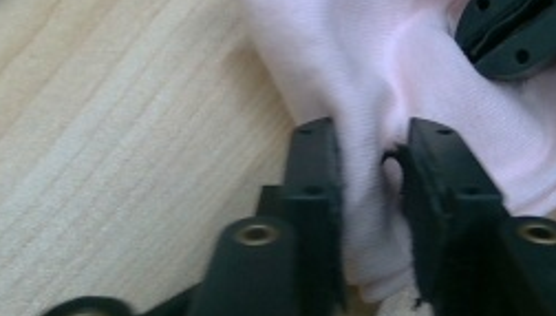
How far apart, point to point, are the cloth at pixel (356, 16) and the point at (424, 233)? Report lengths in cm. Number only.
5
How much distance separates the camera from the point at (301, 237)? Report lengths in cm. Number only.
7
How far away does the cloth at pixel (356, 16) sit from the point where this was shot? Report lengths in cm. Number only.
10
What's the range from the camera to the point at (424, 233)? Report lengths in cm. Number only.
8
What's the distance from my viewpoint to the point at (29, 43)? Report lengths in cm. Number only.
13
